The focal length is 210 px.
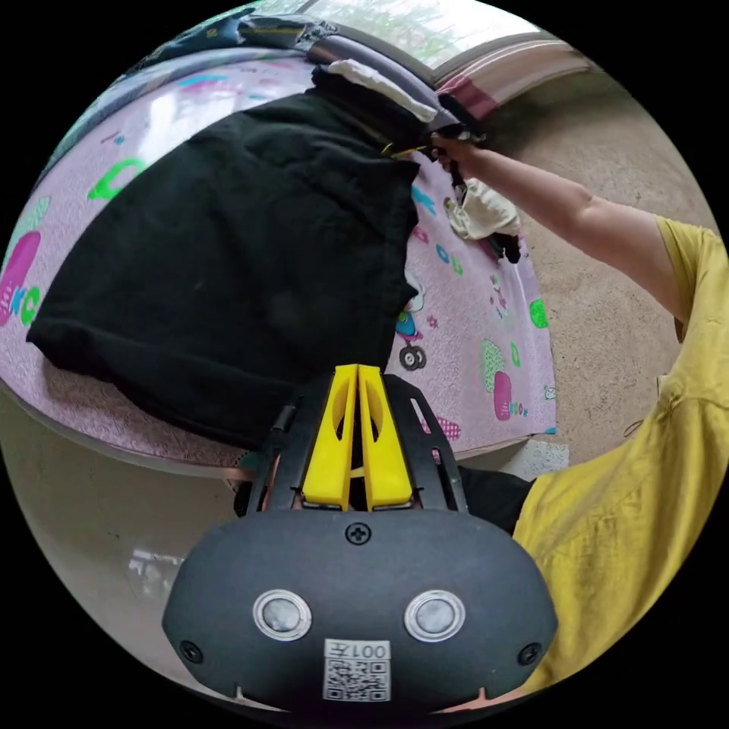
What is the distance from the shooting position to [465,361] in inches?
13.95

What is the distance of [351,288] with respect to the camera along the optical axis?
8.45 inches

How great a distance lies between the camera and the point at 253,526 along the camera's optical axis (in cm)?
4.4

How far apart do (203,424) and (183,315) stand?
0.269 feet

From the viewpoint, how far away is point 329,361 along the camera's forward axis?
0.188 meters

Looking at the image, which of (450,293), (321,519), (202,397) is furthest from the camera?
(450,293)

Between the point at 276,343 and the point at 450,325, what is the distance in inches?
11.22

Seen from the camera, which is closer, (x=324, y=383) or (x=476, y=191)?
(x=324, y=383)

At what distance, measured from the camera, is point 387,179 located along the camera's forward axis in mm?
284

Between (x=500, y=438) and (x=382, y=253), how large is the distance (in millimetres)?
445

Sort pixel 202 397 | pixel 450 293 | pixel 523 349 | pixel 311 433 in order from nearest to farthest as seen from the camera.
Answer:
pixel 311 433 < pixel 202 397 < pixel 450 293 < pixel 523 349

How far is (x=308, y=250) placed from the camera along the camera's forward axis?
193mm

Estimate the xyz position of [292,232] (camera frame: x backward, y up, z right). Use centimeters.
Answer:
(-18.4, 13.9, -7.5)

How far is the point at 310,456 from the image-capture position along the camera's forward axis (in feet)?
0.239

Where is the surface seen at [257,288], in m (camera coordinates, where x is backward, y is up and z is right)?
(-0.159, 0.068, -0.092)

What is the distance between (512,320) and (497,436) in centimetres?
39.1

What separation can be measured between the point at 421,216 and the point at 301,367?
0.396m

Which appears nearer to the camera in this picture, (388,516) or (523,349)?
(388,516)

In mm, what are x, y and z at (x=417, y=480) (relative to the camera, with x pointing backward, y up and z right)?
(-66, -37, 17)

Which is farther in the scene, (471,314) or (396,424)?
(471,314)

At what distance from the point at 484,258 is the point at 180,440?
29.41 inches

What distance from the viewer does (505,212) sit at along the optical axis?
0.481m

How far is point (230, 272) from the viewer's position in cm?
14.6
